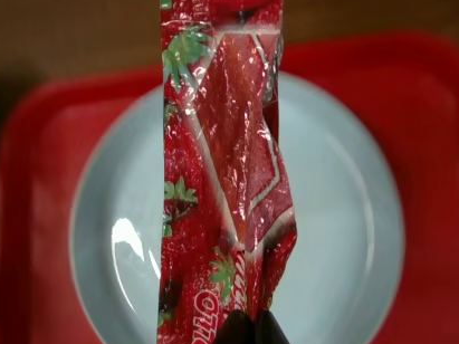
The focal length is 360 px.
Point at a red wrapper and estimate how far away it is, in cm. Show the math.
Position in the image: (229, 223)
Edges: (164, 193), (289, 195)
Size in pixels = sqrt((289 - 164)**2 + (195 - 193)**2) = 125 px
Actual size ~ 3.6 cm
Distance = focal length * actual size / size in pixels = 360 * 3.6 / 125 = 10.4 cm
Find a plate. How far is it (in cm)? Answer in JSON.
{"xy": [334, 296], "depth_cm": 19.4}
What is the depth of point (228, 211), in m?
0.099
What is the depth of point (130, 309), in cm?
21.5
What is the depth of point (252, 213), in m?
0.096
